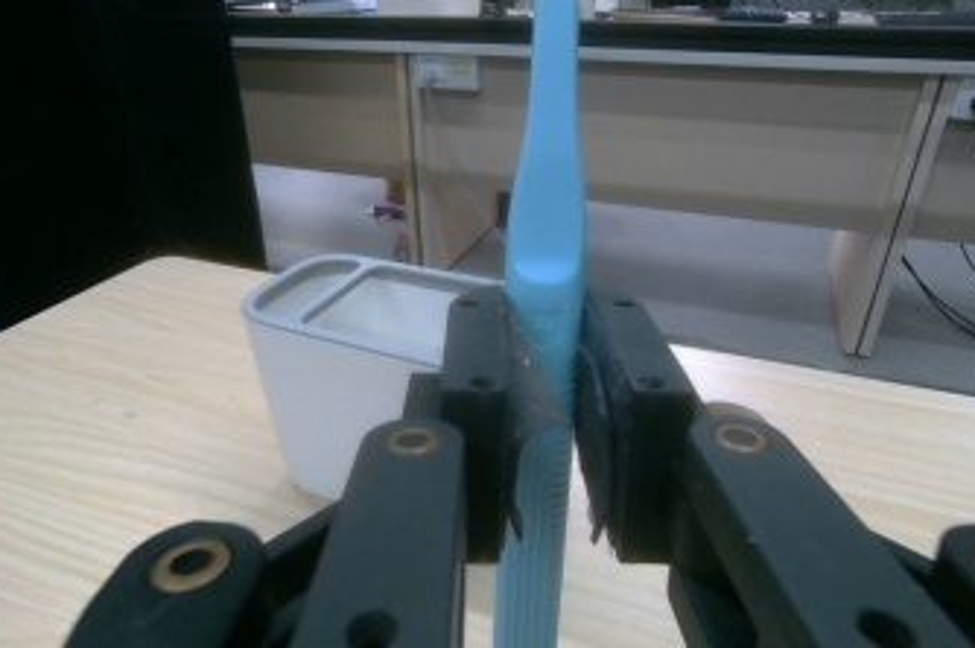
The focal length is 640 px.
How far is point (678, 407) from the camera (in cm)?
7.5
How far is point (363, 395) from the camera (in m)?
0.282
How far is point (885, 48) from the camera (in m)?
0.943
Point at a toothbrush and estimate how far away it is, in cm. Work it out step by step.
Pixel: (547, 232)
Edge pixels: (510, 296), (583, 299)
Apparent size = sqrt((583 - 510)^2 + (299 - 296)^2) = 73 px
True size: about 1.1 cm
Distance from the camera = focal length * true size / apparent size = 640 * 1.1 / 73 = 9.6 cm
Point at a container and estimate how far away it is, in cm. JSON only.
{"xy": [345, 310], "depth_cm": 32.8}
